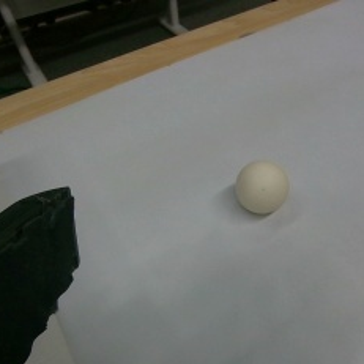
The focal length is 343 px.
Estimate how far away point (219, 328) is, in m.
0.21
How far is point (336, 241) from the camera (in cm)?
24.9
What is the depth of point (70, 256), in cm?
8.3
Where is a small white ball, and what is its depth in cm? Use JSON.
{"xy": [262, 186], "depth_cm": 24.3}
